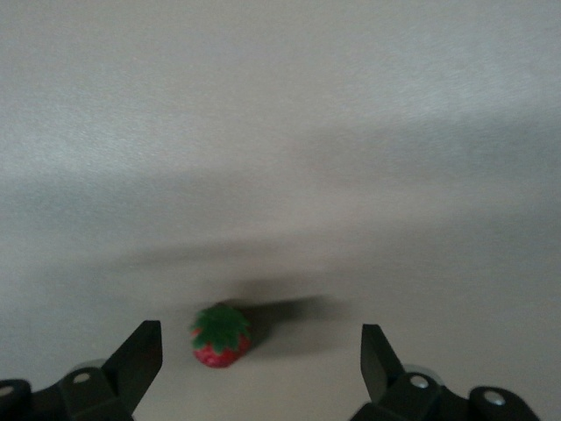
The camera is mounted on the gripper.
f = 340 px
[INFO] depth order the point at (104, 402) vs the point at (519, 125) - farther: the point at (519, 125)
[INFO] line length the point at (177, 107) to the point at (104, 402): 5.2 in
[INFO] which nearer the point at (528, 281) vs the point at (504, 16): the point at (504, 16)
[INFO] the point at (358, 339) depth value: 7.5 in
[INFO] the point at (358, 339) to the point at (519, 125) straight line: 5.5 in
